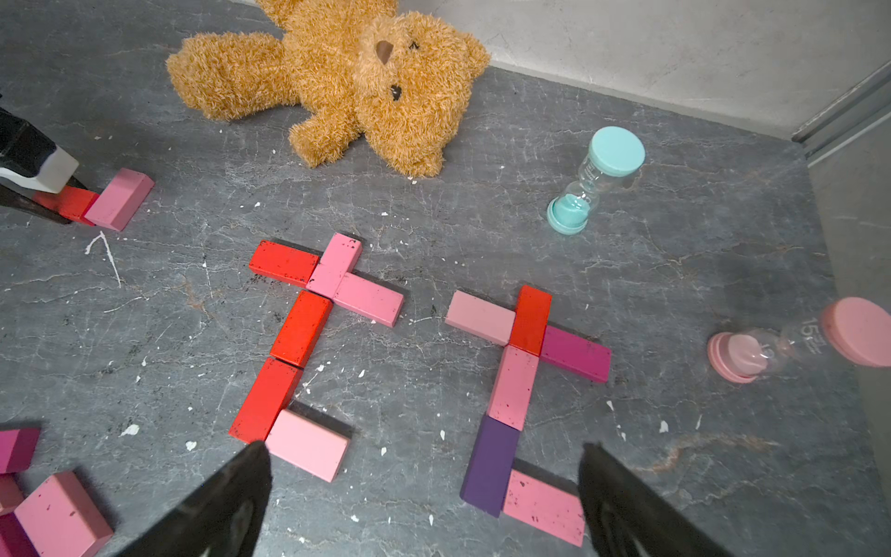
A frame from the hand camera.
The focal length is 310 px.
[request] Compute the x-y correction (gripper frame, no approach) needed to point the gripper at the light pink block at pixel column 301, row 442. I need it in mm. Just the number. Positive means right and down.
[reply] [-101, 128]
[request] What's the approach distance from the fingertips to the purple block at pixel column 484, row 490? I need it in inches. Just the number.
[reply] 3.3
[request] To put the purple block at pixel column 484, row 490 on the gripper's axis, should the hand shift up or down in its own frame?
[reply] down
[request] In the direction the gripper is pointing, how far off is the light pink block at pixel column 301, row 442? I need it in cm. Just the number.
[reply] 10.3
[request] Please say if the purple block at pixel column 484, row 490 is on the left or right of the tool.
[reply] right
